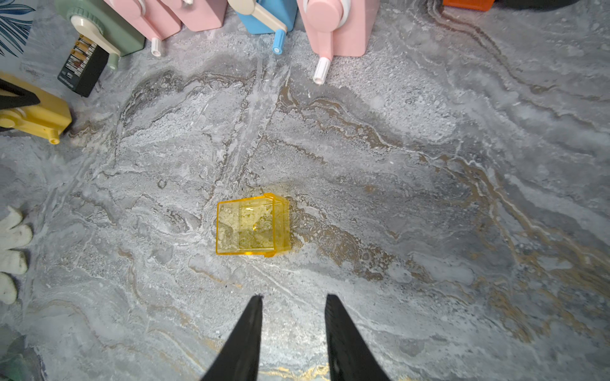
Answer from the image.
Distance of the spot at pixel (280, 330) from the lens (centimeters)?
18.5

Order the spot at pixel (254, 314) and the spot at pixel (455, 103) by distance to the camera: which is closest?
spot at pixel (254, 314)

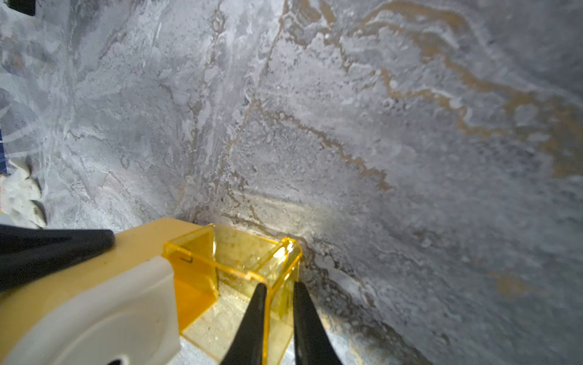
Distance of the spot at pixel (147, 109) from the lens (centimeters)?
15.0

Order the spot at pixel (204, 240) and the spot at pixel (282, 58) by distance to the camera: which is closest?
spot at pixel (282, 58)

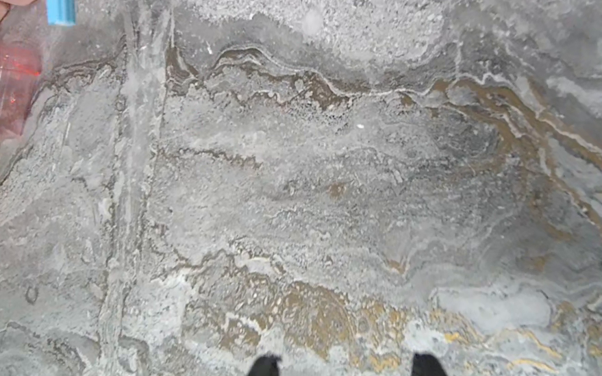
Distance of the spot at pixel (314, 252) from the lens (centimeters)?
20.9

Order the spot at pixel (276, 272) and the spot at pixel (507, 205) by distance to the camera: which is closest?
spot at pixel (507, 205)

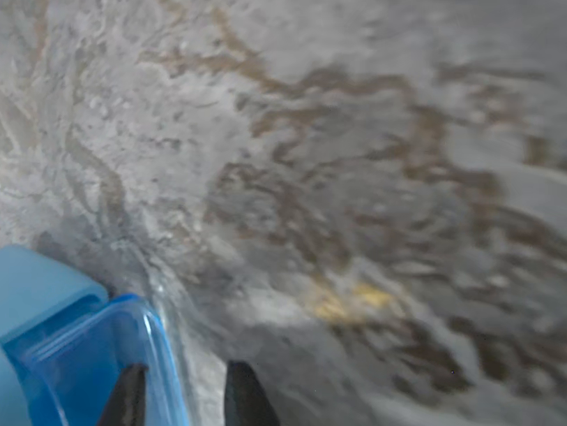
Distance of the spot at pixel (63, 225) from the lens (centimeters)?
13.2

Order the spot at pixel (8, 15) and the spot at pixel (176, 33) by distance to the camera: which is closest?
spot at pixel (176, 33)

